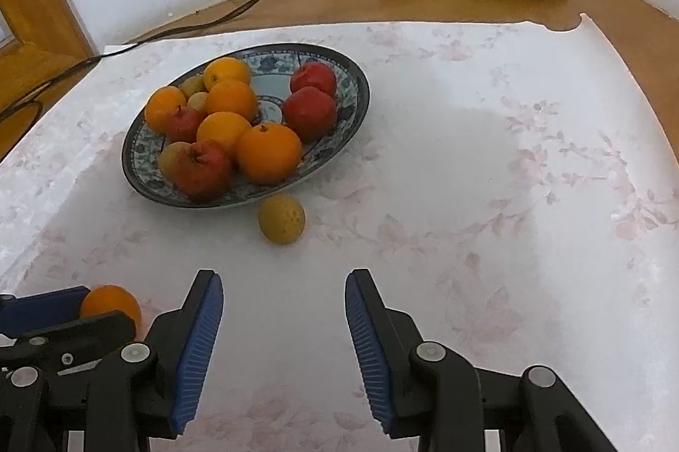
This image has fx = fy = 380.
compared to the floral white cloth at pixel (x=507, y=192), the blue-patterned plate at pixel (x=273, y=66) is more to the left in this shot.
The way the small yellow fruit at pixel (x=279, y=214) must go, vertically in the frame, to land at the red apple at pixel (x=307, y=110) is up.
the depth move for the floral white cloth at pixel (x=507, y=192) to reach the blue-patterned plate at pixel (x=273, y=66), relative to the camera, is farther
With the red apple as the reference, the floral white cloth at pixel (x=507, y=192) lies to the right in the picture.
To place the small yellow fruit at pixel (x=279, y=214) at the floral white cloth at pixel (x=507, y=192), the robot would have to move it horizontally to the right in the image.
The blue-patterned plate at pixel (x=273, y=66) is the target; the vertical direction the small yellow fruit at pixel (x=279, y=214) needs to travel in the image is up.
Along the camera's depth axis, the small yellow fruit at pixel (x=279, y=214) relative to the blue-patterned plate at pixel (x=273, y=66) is closer.
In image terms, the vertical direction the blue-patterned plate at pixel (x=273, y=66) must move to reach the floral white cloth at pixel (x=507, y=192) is down.
